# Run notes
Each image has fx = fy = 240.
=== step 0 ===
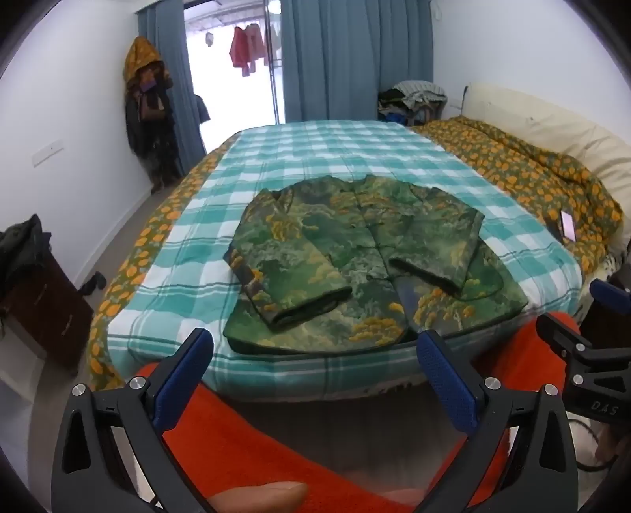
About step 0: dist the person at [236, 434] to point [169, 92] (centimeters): 294.9
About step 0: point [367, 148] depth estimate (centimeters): 118.5
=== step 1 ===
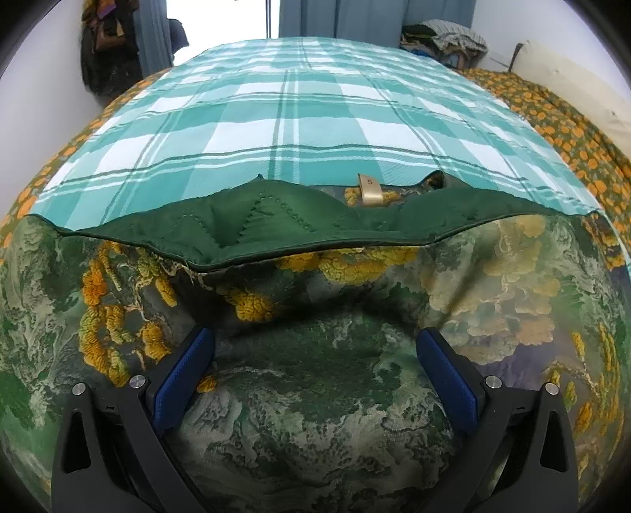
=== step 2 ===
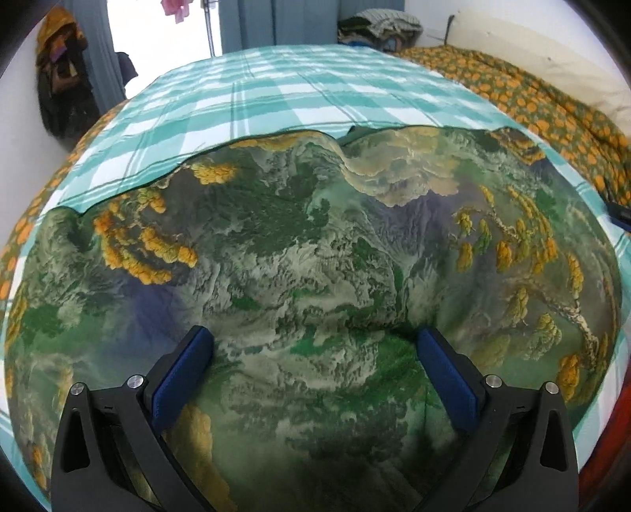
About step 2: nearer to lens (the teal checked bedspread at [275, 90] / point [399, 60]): teal checked bedspread at [275, 90]
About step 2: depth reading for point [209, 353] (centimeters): 10.1
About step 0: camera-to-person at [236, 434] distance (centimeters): 23.7
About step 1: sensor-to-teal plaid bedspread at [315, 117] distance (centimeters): 27.3
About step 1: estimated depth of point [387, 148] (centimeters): 23.9
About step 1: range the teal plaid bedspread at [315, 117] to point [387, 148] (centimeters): 10.2
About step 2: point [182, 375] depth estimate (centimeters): 7.5
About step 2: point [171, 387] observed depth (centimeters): 6.5
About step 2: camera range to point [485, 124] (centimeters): 40.8
